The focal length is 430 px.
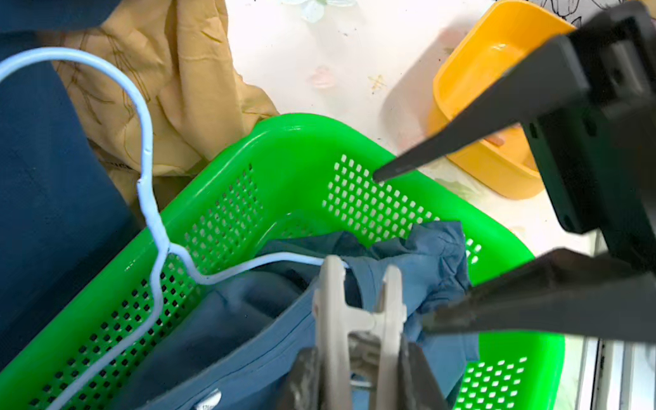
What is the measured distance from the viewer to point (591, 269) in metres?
0.146

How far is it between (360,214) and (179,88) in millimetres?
184

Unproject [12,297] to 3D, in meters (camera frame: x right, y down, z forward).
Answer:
(-0.207, 0.054, 0.316)

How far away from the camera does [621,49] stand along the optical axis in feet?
0.415

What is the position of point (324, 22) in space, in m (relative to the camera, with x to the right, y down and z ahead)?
(-0.004, -0.228, 0.540)

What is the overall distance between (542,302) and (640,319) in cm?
2.7

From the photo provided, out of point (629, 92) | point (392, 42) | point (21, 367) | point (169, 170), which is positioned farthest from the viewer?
point (392, 42)

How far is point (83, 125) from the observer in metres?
0.266

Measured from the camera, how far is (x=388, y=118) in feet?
1.576

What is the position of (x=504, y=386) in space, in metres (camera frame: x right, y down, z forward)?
(0.120, 0.112, 0.299)

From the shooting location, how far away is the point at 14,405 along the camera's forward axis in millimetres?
256

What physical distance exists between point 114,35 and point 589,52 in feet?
0.692

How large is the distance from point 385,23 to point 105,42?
418 mm

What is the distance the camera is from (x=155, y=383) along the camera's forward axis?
30.4 centimetres

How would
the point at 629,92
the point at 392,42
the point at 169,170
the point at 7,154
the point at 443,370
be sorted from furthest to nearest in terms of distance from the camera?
the point at 392,42, the point at 169,170, the point at 443,370, the point at 7,154, the point at 629,92

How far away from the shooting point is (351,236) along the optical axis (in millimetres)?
389

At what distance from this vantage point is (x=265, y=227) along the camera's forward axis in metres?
0.396

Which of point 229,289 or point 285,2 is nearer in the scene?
point 229,289

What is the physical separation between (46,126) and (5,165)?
0.027m

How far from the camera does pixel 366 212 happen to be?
0.375m

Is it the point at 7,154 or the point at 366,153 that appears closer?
the point at 7,154

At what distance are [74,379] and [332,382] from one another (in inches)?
9.81

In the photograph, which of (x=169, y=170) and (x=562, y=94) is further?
(x=169, y=170)
